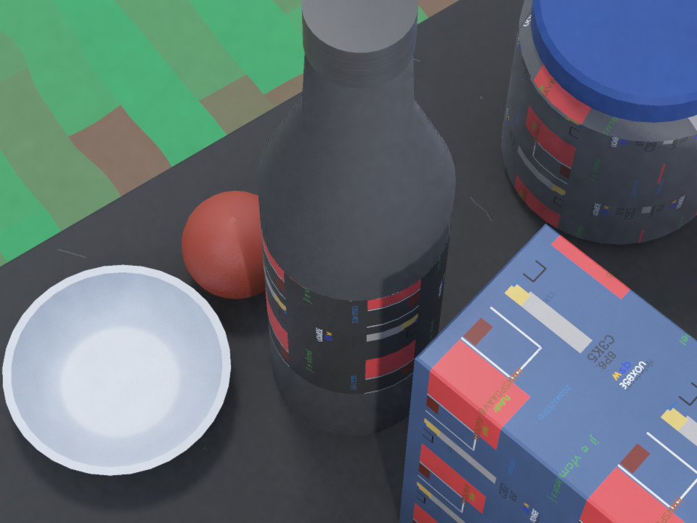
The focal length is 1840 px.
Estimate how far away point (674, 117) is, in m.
0.619
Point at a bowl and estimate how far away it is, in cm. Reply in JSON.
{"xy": [116, 370], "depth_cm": 67.3}
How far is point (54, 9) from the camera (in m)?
1.794
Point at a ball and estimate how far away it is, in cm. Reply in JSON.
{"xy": [226, 245], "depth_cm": 65.8}
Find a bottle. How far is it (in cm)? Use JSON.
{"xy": [354, 221], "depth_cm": 53.0}
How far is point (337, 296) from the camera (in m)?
0.562
